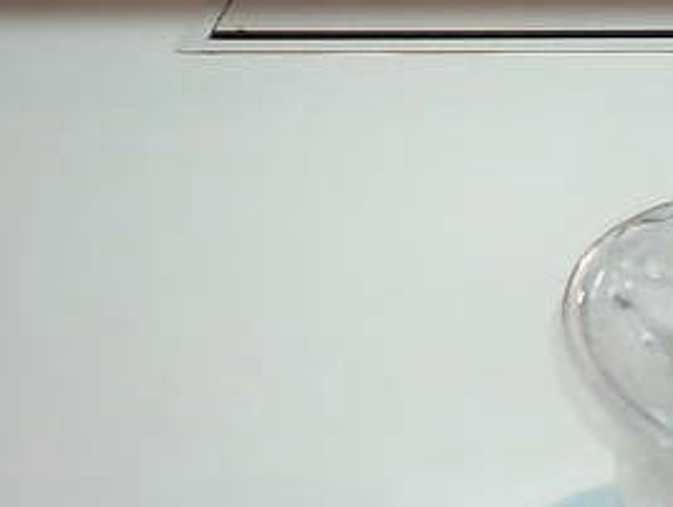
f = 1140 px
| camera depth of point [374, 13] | 63.9 centimetres |
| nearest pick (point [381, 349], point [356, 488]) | point [356, 488] |
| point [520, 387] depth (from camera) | 36.0 centimetres |
